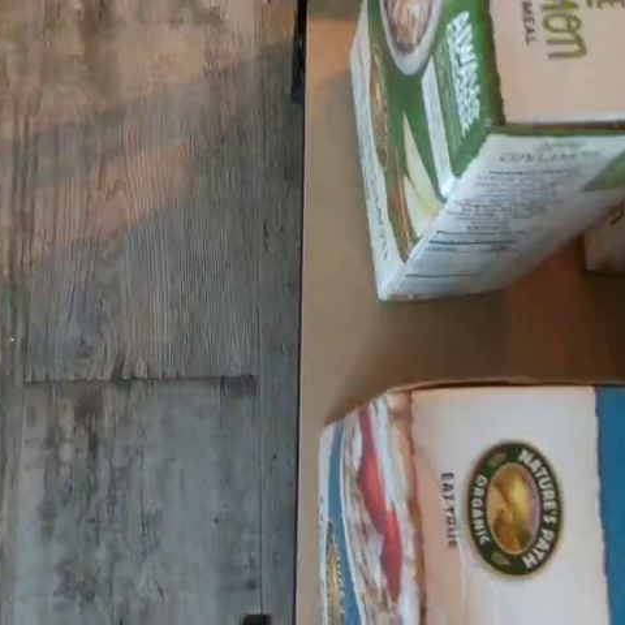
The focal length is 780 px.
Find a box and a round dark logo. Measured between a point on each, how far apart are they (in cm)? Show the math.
Box: pixel (516, 117), depth ≈ 18.5 cm
Round dark logo: pixel (513, 498), depth ≈ 17.3 cm
Difference across the image ≈ 8.7 cm
Depth difference = 18.5 - 17.3 = 1.2 cm
Distance = sqrt(difference across the image^2 + depth difference^2) = sqrt(8.7^2 + 1.2^2) = 8.8 cm
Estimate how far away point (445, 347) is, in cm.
37.9
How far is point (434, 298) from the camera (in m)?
0.38
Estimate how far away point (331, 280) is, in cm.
38.4
